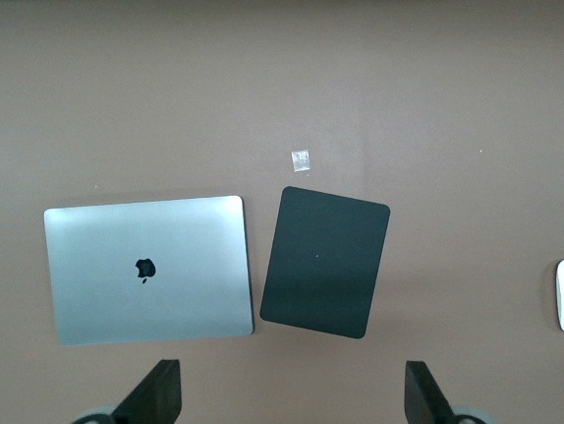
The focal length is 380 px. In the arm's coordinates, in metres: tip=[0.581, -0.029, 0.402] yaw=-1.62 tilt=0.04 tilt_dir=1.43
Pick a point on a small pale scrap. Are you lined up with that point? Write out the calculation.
Small pale scrap: at (300, 156)
Where the gripper would land: (321, 244)
Offset right in the picture ≈ -0.029 m
Offset up in the picture ≈ 0.130 m
Picture right, in the arm's axes = (cos(yaw), sin(yaw)) = (cos(-1.62), sin(-1.62)) = (-0.049, -0.999)
Picture up, in the arm's axes = (-sin(yaw), cos(yaw)) = (0.999, -0.049)
Move = offset right * picture right + offset up * picture up = -0.029 * (-0.049, -0.999) + 0.130 * (0.999, -0.049) = (0.131, 0.023) m
Target = tip + move = (0.581, -0.029) + (0.131, 0.023) = (0.712, -0.006) m
Distance to move = sqrt(0.131^2 + 0.023^2) = 0.133 m
Lined up (within 0.02 m)? 0.133 >= 0.02, so no
